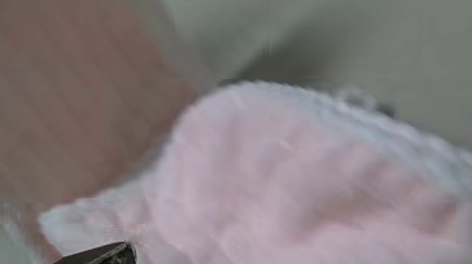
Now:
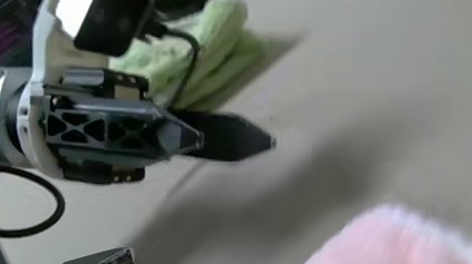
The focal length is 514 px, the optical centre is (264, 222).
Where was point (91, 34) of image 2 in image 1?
out of view
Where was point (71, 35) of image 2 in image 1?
out of view
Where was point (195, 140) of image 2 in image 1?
moved
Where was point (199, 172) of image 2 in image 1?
hidden
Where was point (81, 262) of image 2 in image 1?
on the gripper
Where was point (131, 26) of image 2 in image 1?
out of view
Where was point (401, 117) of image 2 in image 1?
out of view
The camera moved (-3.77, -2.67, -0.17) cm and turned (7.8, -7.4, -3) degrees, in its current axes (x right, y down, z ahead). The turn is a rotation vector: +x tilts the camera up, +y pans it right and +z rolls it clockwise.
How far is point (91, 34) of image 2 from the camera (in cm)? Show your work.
Match in image 1: out of view, so can't triangulate
Depth ~ 27.2 cm
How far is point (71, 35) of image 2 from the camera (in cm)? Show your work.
Match in image 1: out of view, so can't triangulate
Depth ~ 26.8 cm
